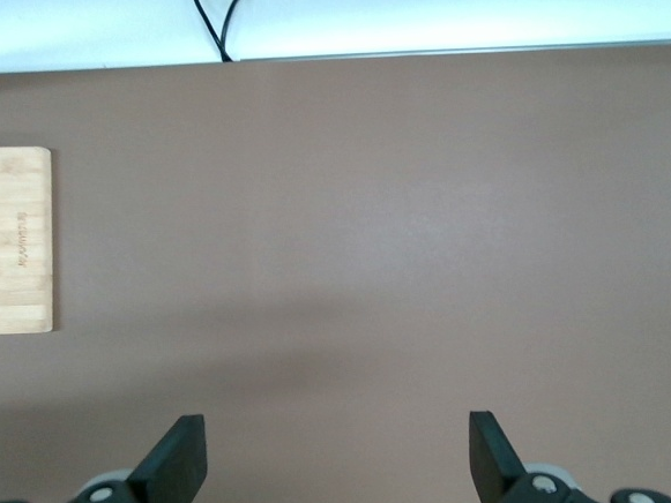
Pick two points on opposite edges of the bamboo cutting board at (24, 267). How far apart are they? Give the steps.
Real size ≈ 23.7 cm
Opposite edges: (24, 148), (24, 332)
Size in the image = 332 - 148 = 184 px
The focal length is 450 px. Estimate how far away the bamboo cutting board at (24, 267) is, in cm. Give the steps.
Distance from the camera = focal length · real size / size in the image = 450 · 23.7 / 184 = 58.0 cm
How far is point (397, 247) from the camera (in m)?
0.593
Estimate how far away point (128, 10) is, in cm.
57.2
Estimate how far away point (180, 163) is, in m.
0.588
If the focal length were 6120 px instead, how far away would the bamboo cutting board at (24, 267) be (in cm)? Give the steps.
Distance from the camera = focal length · real size / size in the image = 6120 · 23.7 / 184 = 788.3 cm
